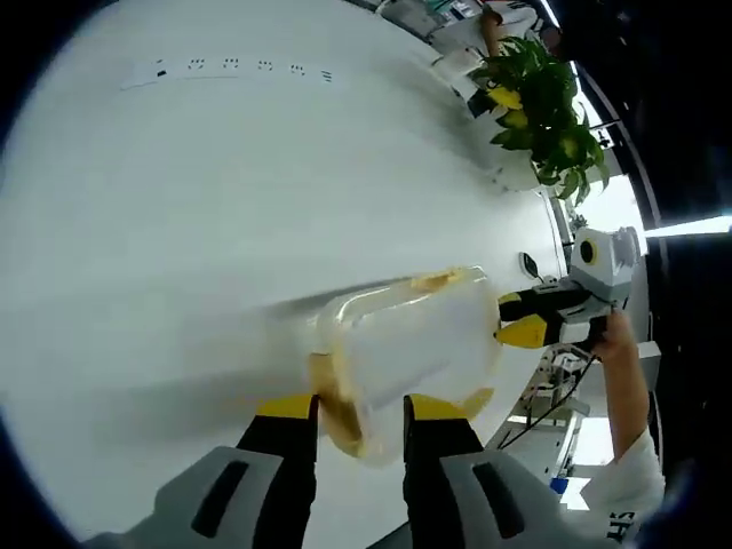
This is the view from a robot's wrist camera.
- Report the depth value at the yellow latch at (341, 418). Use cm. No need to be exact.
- 11cm or so.
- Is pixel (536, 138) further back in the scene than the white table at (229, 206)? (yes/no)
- Yes.
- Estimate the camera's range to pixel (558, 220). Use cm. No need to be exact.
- 246cm, roughly.
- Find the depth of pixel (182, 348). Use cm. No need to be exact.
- It's roughly 12cm from the lens.
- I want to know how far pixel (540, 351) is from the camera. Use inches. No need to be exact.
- Roughly 21in from the viewpoint.
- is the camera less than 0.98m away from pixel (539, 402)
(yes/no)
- No.
